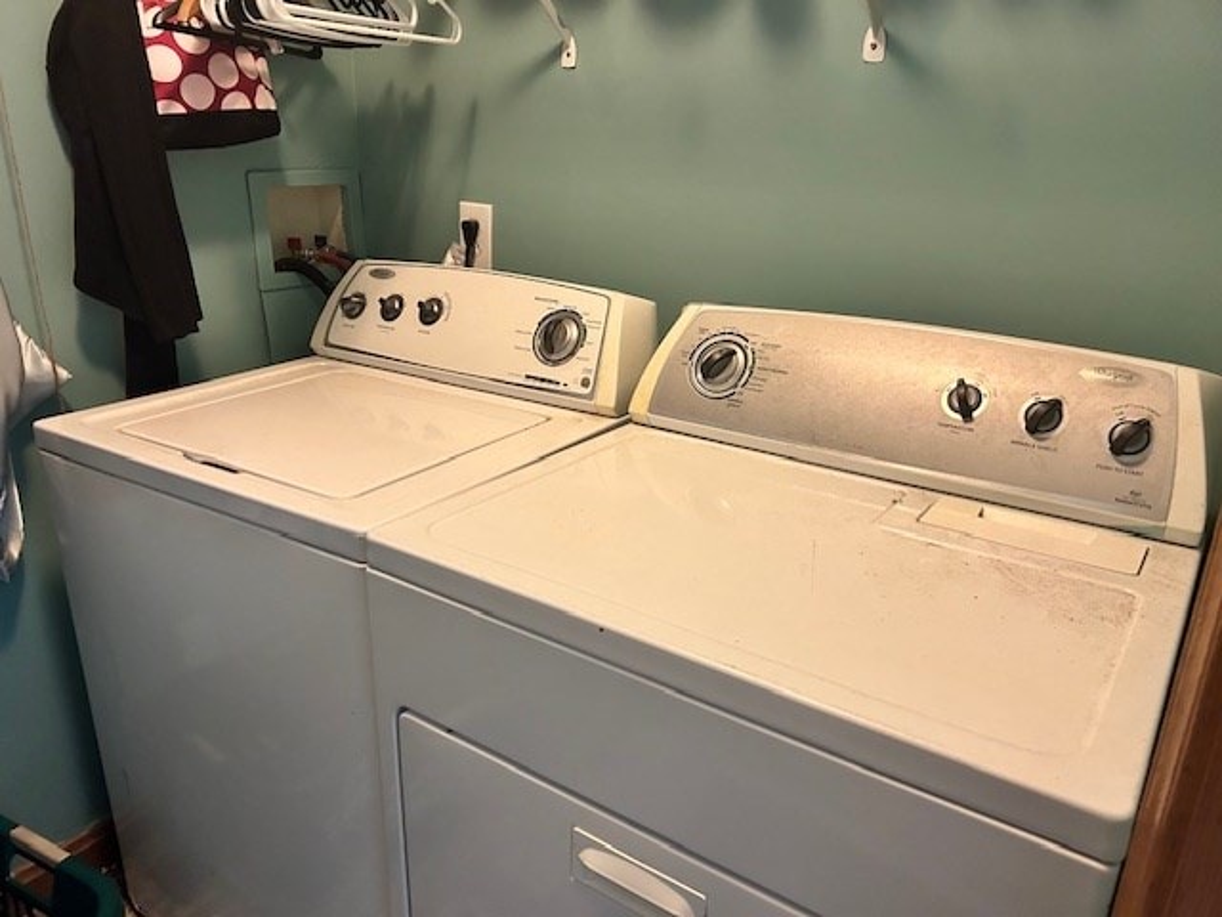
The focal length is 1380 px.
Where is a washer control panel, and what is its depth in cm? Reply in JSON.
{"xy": [487, 327], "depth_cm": 249.7}
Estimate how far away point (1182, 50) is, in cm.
203.3
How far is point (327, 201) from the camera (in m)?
2.910
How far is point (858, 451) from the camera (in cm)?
212.6
